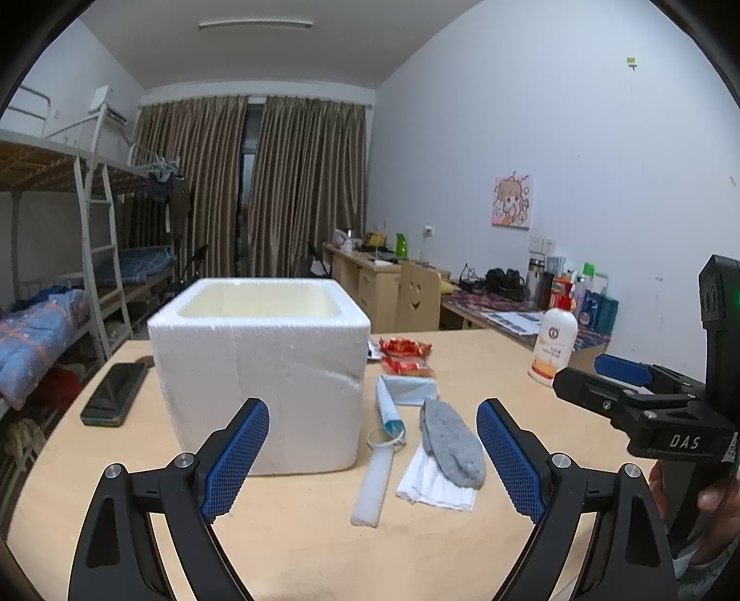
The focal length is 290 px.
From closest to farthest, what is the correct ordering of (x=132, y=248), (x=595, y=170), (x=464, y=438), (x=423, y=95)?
(x=464, y=438), (x=595, y=170), (x=423, y=95), (x=132, y=248)

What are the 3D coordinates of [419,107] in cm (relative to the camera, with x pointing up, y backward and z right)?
(200.3, -209.3, 44.5)

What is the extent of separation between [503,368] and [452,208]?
162.9 cm

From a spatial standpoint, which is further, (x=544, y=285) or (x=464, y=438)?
(x=544, y=285)

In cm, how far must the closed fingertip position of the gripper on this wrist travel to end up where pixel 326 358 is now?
8.6

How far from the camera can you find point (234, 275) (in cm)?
329.7

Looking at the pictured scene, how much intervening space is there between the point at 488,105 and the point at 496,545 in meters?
2.062

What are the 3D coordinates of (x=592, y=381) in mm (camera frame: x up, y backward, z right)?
(-31, -115, 116)

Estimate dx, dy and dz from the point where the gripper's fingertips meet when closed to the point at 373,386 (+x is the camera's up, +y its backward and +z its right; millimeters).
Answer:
(-63, -295, 2)

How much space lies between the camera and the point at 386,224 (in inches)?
116.01

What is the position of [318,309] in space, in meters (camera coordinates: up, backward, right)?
(0.014, -0.333, -0.064)

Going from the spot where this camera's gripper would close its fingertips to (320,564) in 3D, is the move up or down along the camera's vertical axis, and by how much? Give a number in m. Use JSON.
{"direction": "down", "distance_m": 0.150}

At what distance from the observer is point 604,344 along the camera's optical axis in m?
0.754

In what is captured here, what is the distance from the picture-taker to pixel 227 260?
319.8 cm

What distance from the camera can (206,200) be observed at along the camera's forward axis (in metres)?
2.862

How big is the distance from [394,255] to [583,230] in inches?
67.19

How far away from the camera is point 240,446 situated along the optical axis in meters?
0.082

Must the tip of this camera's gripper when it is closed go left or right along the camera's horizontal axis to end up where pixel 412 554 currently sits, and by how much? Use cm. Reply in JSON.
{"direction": "right", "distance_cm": 3.3}

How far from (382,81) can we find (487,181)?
274.1 cm

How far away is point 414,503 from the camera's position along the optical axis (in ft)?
0.736

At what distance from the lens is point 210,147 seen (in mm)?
2626

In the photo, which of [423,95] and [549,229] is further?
[423,95]

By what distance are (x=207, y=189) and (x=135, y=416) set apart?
11.640 ft

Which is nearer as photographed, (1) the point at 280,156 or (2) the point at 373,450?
(2) the point at 373,450

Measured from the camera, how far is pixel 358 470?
26.1 centimetres

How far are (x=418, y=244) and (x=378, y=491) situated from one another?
2.287 meters

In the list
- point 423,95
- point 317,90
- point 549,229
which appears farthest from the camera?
point 317,90
